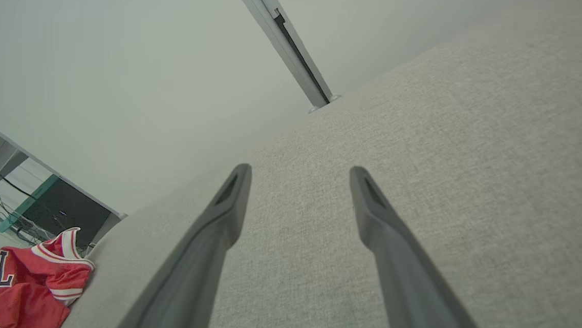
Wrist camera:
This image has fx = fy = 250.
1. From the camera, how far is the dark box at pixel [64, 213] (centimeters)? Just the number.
180.8
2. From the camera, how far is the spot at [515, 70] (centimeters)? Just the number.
21.4
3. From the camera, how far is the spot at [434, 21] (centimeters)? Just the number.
54.2
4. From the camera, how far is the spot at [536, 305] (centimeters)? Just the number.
11.1
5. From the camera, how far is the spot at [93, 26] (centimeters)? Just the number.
63.8
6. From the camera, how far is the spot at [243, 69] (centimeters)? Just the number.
66.5
